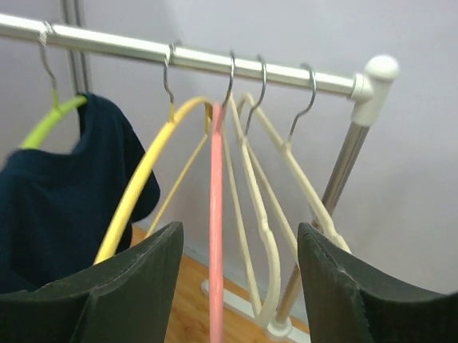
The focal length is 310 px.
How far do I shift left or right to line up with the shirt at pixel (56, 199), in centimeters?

left: 17.9

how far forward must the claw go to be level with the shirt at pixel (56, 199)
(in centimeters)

9.9

